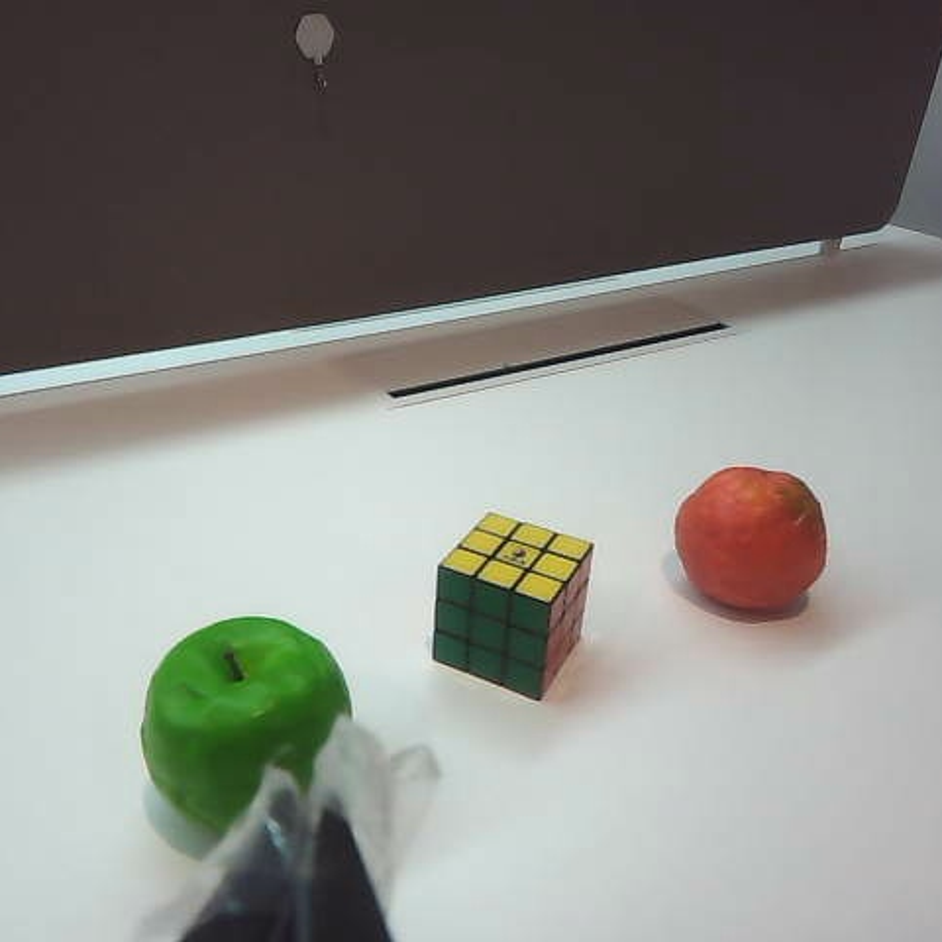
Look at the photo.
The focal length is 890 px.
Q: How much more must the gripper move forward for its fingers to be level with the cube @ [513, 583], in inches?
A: 10.4 inches along the approach axis.
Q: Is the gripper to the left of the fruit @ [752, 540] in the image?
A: Yep
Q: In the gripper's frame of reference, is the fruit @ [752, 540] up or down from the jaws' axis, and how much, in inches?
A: The up/down move of the end effector in its own frame that lines it up with the fruit @ [752, 540] is 6.6 inches down.
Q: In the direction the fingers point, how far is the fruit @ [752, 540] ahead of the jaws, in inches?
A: Around 12.3 inches forward.
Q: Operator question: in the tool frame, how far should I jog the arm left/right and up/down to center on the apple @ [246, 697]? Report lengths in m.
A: It's 0.045 meters to the left and 0.147 meters down.
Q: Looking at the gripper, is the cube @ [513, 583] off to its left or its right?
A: Right for the cube @ [513, 583].
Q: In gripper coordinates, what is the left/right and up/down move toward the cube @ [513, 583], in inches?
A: The alignment correction needed for the cube @ [513, 583] in gripper coordinates is 2.4 inches to the right and 6.3 inches down.
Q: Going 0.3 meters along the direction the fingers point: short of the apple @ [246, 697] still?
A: Nope
